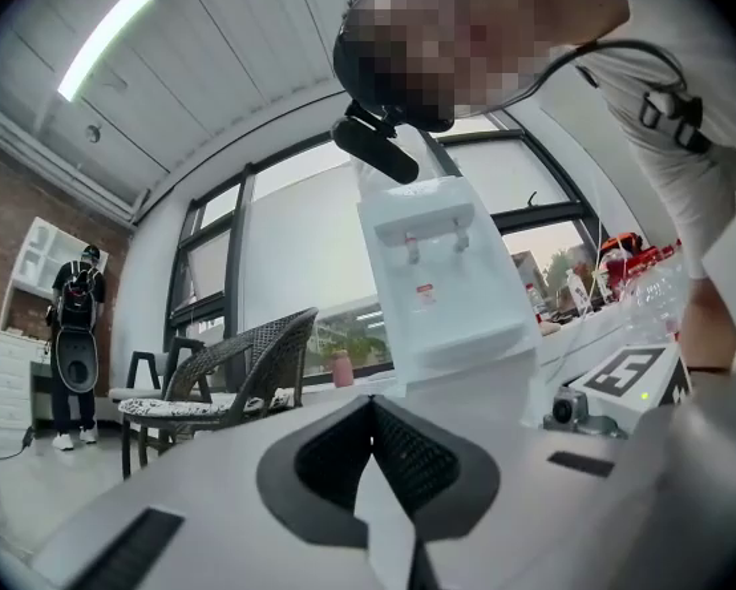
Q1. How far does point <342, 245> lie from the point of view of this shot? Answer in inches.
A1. 50.1

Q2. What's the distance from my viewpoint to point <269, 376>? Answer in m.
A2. 0.322

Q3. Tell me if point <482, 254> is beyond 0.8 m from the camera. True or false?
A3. false

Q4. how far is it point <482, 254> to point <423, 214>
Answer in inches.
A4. 6.4

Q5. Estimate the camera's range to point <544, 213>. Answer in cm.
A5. 99.5

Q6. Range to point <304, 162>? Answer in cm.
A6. 168.2

